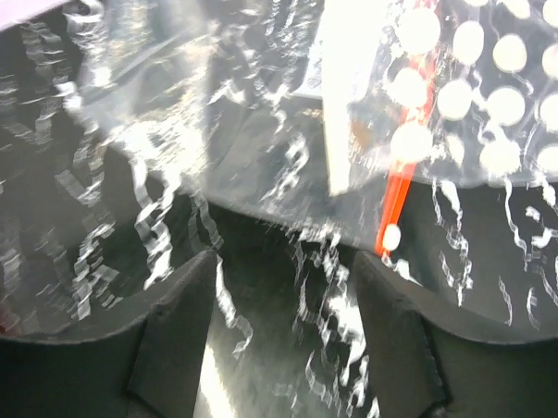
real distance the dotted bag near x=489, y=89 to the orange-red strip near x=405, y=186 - 10 cm
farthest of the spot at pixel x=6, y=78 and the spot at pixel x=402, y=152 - the spot at pixel x=6, y=78
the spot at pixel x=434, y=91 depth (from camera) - 28 cm
